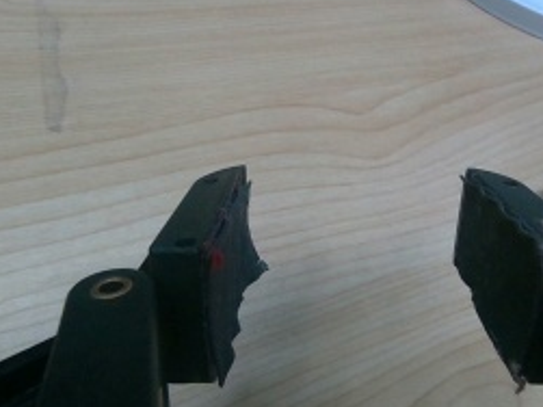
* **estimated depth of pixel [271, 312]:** 15.0 cm
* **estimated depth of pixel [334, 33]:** 23.2 cm
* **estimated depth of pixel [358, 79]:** 21.4 cm
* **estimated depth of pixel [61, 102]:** 19.7 cm
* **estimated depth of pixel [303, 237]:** 16.6 cm
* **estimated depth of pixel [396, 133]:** 19.6 cm
